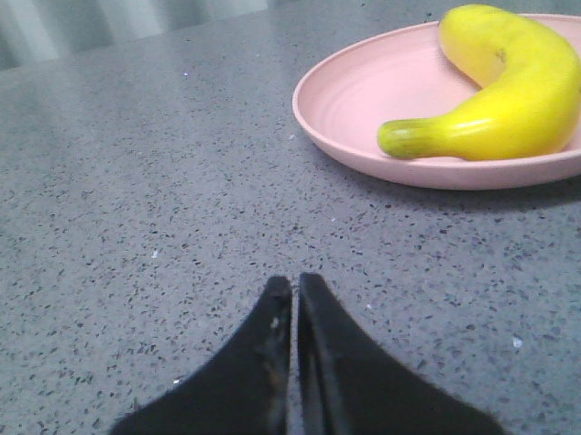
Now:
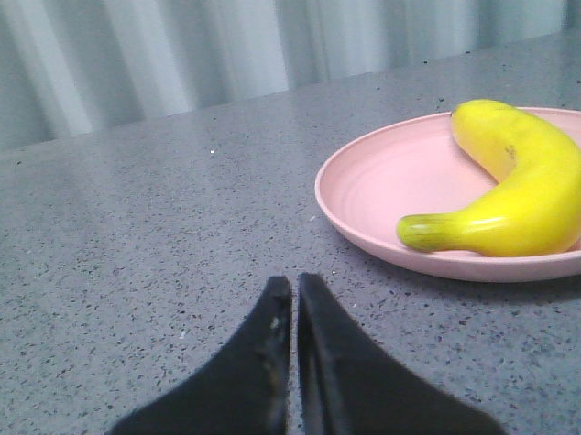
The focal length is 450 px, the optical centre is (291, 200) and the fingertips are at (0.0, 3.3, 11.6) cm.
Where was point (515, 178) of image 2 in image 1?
[504, 79]
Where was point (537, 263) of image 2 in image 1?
[524, 166]
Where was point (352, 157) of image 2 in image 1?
[333, 71]
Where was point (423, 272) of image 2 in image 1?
[405, 183]
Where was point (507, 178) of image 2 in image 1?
[495, 81]
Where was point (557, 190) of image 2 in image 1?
[548, 88]
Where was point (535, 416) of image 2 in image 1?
[515, 317]
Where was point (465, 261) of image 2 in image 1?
[448, 167]
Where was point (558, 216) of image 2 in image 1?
[548, 115]
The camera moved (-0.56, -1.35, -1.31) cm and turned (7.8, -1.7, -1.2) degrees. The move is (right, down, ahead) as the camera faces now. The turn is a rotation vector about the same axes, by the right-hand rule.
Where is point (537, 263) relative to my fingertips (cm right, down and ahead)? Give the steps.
Match in image 1: (524, 166)
Lens distortion: small
With the camera's turn undone = (524, 166) rotated by (-7.8, 1.7, 1.2) degrees = (541, 232)
Disparity in y = 232 - 263 = -31 px
Pixels from centre = 232 - 200 = 32 px
Depth = (focal length · move down - pixels from centre · move ahead) / disparity = (450 · (-1.35) - 32 · (-1.31)) / (-31) = (-607.5 - (-41.92)) / (-31) = -565.58 / (-31) = 18.2 cm
Right of the camera = (x - centre x) · depth / focal length = (537 - 291) · 18.2 / 450 = 9.9 cm
Down from the camera = (y - centre y) · depth / focal length = (263 - 200) · 18.2 / 450 = 2.5 cm
From the fingertips = (right, down, depth) - fingertips = (9.9, 2.5, 18.2) - (0.0, 3.3, 11.6) = (9.9, -0.8, 6.6) cm
Between the fingers? no
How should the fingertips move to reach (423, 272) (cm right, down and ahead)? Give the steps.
Match in image 1: (405, 183)
Lens distortion: small
With the camera's turn undone = (405, 183) rotated by (-7.8, 1.7, 1.2) degrees = (420, 247)
Disparity in y = 247 - 272 = -25 px
Pixels from centre = 247 - 200 = 47 px
Depth = (focal length · move down - pixels from centre · move ahead) / disparity = (450 · (-1.35) - 47 · (-1.31)) / (-25) = (-607.5 - (-61.57)) / (-25) = -545.93 / (-25) = 21.8 cm
Right of the camera = (x - centre x) · depth / focal length = (423 - 291) · 21.8 / 450 = 6.4 cm
Down from the camera = (y - centre y) · depth / focal length = (272 - 200) · 21.8 / 450 = 3.5 cm
From the fingertips = (right, down, depth) - fingertips = (6.4, 3.5, 21.8) - (0.0, 3.3, 11.6) = (6.4, 0.2, 10.2) cm
Between the fingers? no
